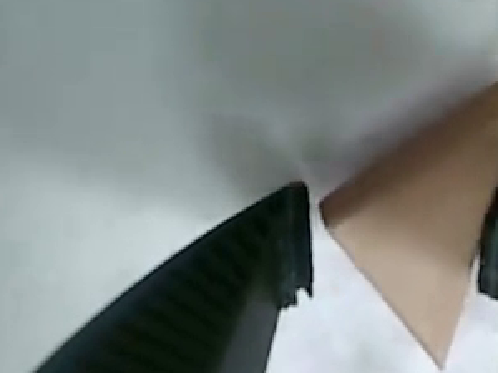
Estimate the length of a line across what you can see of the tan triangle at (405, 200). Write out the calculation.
Real size ≈ 2.4 cm
Opposite edges: (346, 181), (482, 225)
Size in pixels = √((482 − 346)² + (225 − 181)²) = 143 px
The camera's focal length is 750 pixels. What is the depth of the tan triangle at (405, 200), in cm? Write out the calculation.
Distance from the camera = focal length × real size / size in pixels = 750 × 2.4 / 143 = 12.6 cm
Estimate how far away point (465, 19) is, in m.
0.118
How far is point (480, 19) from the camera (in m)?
0.118
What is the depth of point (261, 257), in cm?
10.9
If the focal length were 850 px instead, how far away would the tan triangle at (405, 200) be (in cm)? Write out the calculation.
Distance from the camera = focal length × real size / size in pixels = 850 × 2.4 / 143 = 14.3 cm
